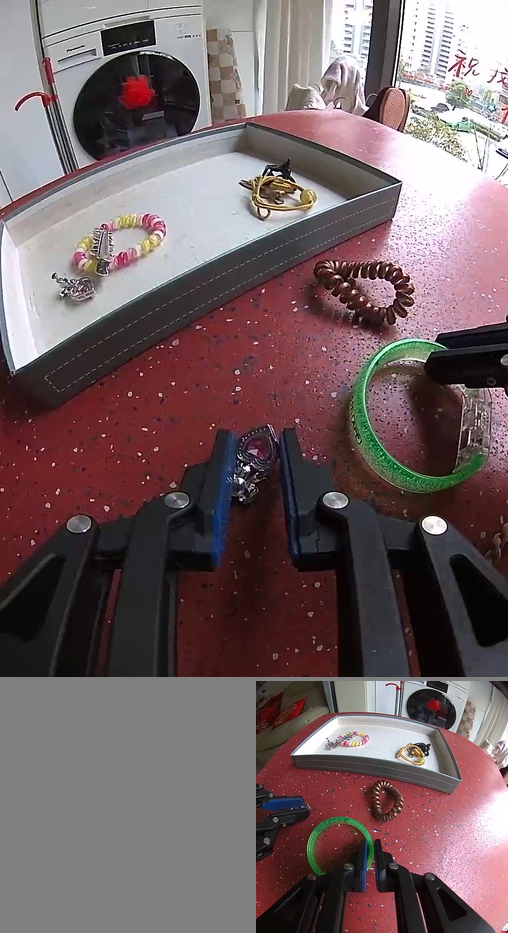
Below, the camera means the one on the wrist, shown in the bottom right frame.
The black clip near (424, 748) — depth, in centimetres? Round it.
20 cm or so.
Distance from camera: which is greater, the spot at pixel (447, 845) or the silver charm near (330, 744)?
The more distant is the silver charm near (330, 744).
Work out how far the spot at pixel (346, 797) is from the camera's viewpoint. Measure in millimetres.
Depth: 159 mm.
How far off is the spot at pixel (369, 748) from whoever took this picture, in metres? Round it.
0.21 m or so.
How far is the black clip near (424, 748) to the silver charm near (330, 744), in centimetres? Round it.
roughly 19 cm
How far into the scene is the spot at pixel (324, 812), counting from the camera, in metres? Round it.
0.15 m from the camera.
